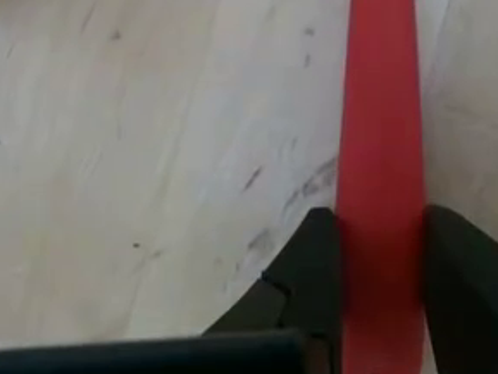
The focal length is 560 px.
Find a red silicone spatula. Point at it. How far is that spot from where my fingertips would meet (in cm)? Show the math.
Where the fingertips would meet: at (381, 227), depth ≈ 11.0 cm
Red silicone spatula: at (381, 181), depth ≈ 8.6 cm
Ahead = object depth − fingertip depth = 8.6 − 11.0 = -2.4 cm
Right of the fingertips ≈ -0.2 cm
Down from the fingertips ≈ -1.1 cm
Total distance = √(ahead² + right² + down²) = √((-2.4)² + (-0.2)² + (-1.1)²) = 2.6 cm
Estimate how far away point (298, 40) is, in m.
0.093
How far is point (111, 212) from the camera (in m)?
0.098
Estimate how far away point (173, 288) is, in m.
0.098
